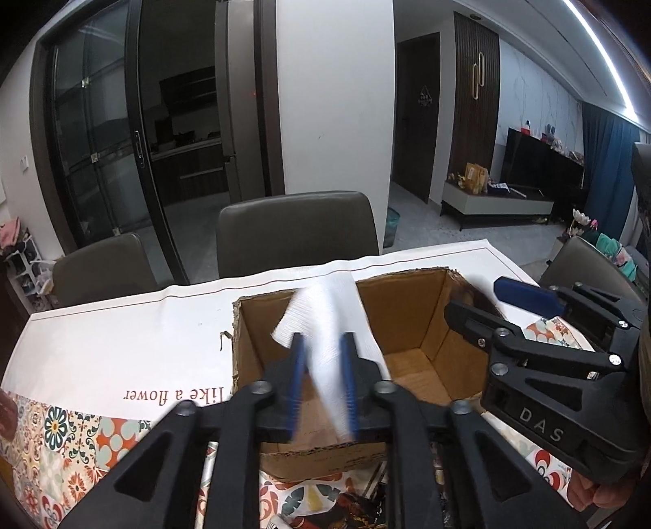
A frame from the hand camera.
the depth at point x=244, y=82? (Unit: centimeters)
95.0 centimeters
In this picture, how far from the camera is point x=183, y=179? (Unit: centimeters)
263.3 centimeters
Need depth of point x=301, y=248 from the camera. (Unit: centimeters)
56.2 centimeters
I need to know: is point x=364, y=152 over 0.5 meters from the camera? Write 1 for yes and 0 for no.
1
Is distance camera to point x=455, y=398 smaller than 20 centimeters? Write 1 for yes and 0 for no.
0
